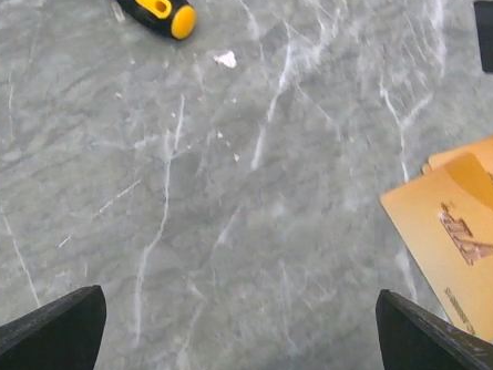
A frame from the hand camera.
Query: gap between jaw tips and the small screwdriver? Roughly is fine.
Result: 185 millimetres
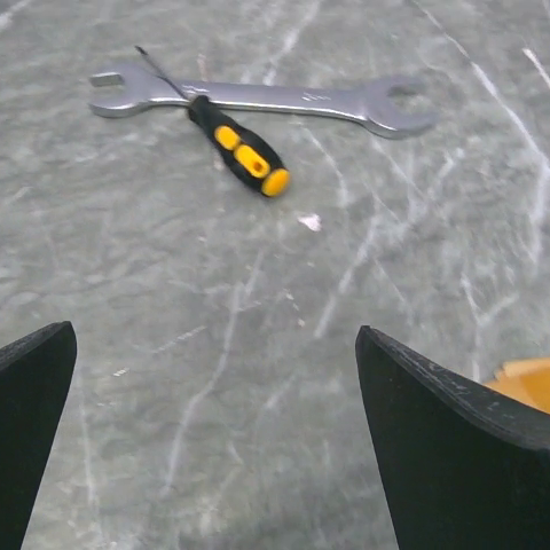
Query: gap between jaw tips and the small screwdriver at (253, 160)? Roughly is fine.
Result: 153 millimetres
